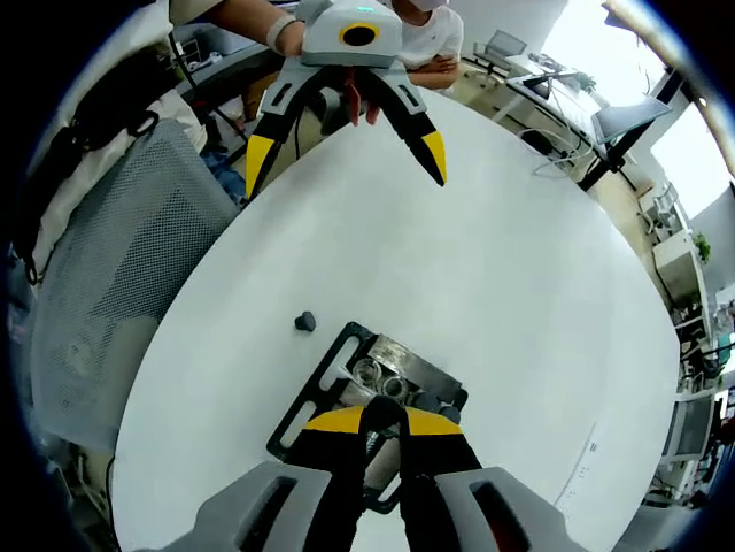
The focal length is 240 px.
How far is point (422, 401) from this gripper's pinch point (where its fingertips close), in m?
0.041

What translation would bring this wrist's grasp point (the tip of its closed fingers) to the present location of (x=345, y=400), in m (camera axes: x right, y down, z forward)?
(-0.028, 0.019, 0.039)

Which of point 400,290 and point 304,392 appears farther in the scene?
point 400,290

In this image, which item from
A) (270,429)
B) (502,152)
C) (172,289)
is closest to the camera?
(270,429)

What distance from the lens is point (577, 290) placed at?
11.00 inches

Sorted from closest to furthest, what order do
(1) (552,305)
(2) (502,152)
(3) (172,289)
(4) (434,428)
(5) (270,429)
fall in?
(4) (434,428) < (5) (270,429) < (3) (172,289) < (1) (552,305) < (2) (502,152)

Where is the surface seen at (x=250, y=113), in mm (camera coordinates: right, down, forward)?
(-782, -1093, 1039)

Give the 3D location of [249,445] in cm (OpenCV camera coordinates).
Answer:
(-12.4, 14.9, 17.6)

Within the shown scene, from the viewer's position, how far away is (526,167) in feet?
1.161

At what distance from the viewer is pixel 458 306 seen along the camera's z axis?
0.804 feet

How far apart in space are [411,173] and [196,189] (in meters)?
0.272

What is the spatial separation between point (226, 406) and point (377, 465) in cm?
15.2

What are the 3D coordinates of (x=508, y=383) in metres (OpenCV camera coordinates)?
(0.142, 0.101, 0.225)

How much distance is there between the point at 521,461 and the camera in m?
0.196

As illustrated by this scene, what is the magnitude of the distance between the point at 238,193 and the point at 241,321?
0.221 metres

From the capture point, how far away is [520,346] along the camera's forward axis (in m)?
0.240

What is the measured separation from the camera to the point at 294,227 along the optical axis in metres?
0.251

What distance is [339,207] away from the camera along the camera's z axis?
0.265m

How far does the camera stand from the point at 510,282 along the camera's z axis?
0.264m

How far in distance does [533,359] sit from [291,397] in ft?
0.875

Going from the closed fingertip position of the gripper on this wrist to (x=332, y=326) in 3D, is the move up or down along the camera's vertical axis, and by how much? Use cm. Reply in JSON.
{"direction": "up", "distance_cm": 2.9}

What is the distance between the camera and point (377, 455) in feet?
0.543

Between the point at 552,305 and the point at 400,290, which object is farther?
the point at 552,305

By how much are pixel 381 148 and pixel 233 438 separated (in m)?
0.402

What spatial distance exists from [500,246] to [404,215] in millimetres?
128

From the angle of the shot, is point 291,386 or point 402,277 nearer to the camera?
point 291,386

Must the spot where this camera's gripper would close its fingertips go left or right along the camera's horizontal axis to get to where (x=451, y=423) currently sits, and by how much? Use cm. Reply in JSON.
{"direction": "right", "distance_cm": 2.6}
